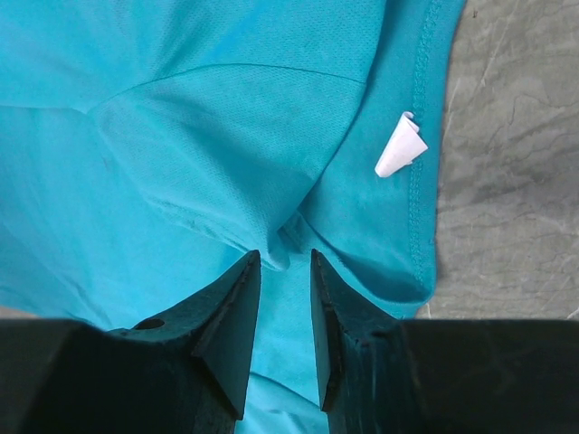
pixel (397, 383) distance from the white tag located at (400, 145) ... 0.152 meters
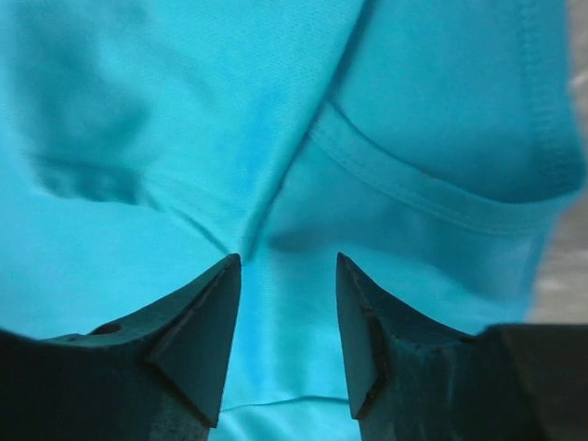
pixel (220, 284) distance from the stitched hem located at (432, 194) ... 0.086 meters
